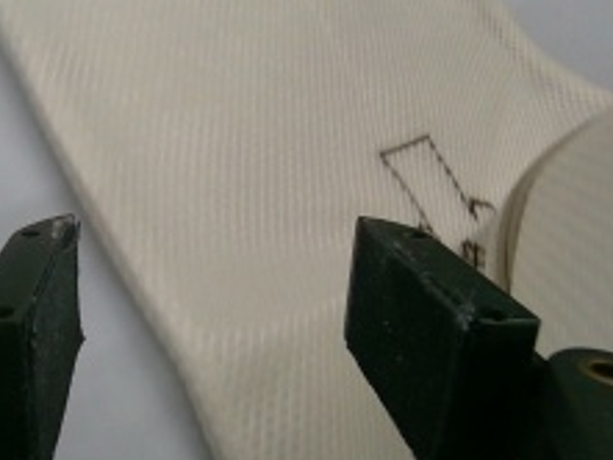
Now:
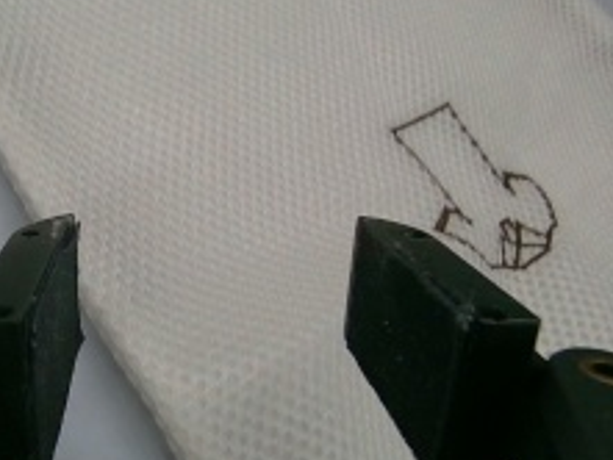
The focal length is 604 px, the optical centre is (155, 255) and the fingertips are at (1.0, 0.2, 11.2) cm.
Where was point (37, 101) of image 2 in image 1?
[85, 102]
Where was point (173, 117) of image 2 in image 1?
[196, 126]
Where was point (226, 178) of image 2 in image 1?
[239, 180]
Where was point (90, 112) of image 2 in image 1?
[127, 115]
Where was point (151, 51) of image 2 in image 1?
[179, 69]
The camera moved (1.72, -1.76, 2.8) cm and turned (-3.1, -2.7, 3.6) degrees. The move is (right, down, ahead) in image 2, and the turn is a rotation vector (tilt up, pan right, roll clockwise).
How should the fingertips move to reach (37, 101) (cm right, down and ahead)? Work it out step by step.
In image 1: (85, 102)
Lens distortion: small
With the camera's turn undone = (85, 102) rotated by (3.1, 2.7, -3.6) degrees = (102, 71)
Parallax in x = 102 − 37 = 65 px
Pixels from centre = 102 − 155 = -53 px
Depth = (focal length × move right − pixels from centre × move ahead) / parallax = (604 × 1.72 − (-53) × 2.8) / 65 = (1038.88 − (-148.4)) / 65 = 1187.28 / 65 = 18.3 cm
Right of the camera = (x − centre x) × depth / focal length = (37 − 155) × 18.3 / 604 = -3.6 cm
Down from the camera = (y − centre y) × depth / focal length = (101 − 255) × 18.3 / 604 = -4.7 cm
Offset = (right, down, depth) − fingertips = (-3.6, -4.7, 18.3) − (1.0, 0.2, 11.2) = (-4.6, -4.9, 7.1) cm
Between the fingers? no
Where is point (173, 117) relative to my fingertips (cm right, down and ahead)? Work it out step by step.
In image 1: (196, 126)
Lens distortion: small
With the camera's turn undone = (196, 126) rotated by (3.1, 2.7, -3.6) degrees = (216, 88)
Parallax in x = 216 − 173 = 43 px
Pixels from centre = 216 − 155 = 61 px
Depth = (focal length × move right − pixels from centre × move ahead) / parallax = (604 × 1.72 − 61 × 2.8) / 43 = (1038.88 − 170.8) / 43 = 868.08 / 43 = 20.2 cm
Right of the camera = (x − centre x) × depth / focal length = (173 − 155) × 20.2 / 604 = 0.6 cm
Down from the camera = (y − centre y) × depth / focal length = (117 − 255) × 20.2 / 604 = -4.6 cm
Offset = (right, down, depth) − fingertips = (0.6, -4.6, 20.2) − (1.0, 0.2, 11.2) = (-0.4, -4.8, 9.0) cm
Between the fingers? no
